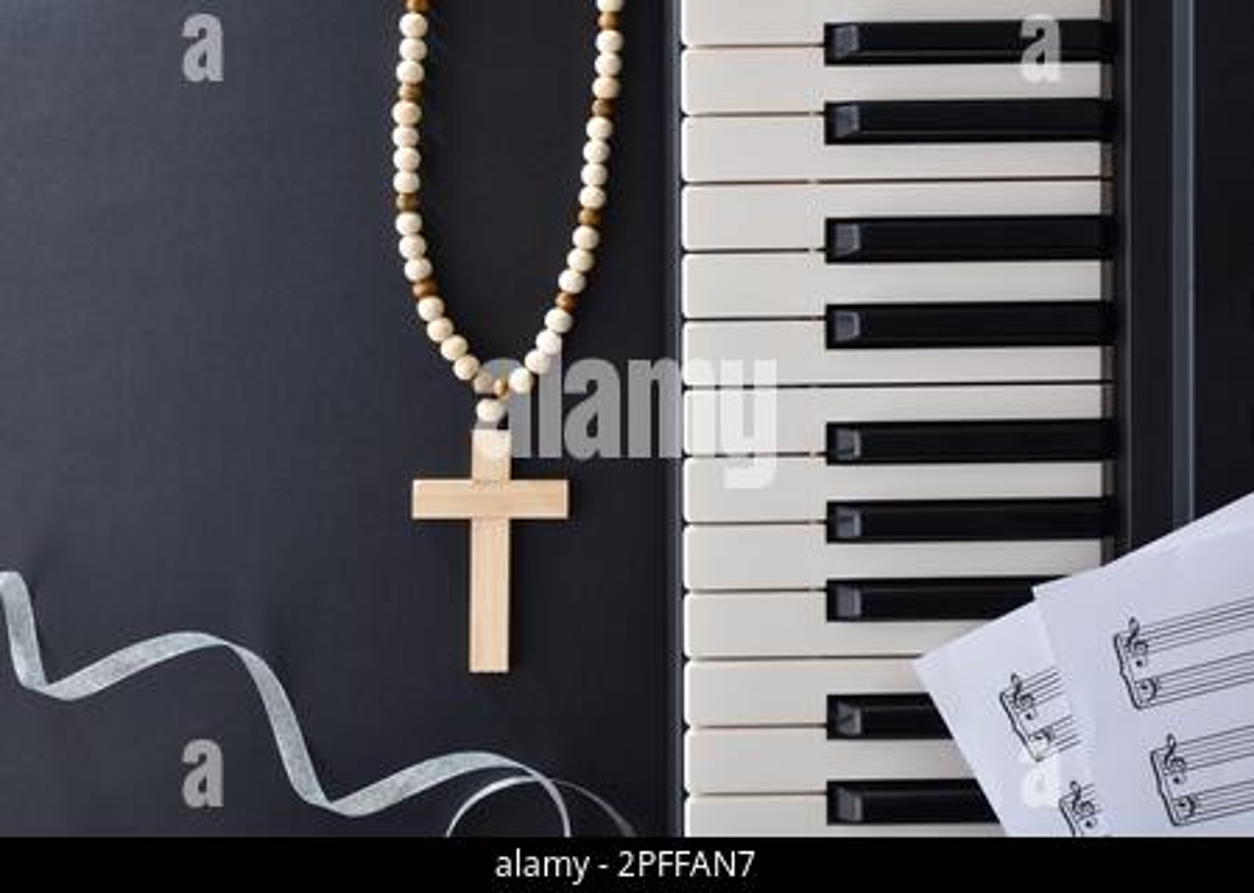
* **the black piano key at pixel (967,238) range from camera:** 81.5 cm
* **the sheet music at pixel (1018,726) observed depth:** 80.7 cm
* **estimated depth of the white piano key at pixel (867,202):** 81.6 cm
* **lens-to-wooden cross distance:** 85.3 cm
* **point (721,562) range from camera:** 82.1 cm
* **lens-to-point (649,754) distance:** 86.4 cm
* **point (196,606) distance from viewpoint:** 86.2 cm
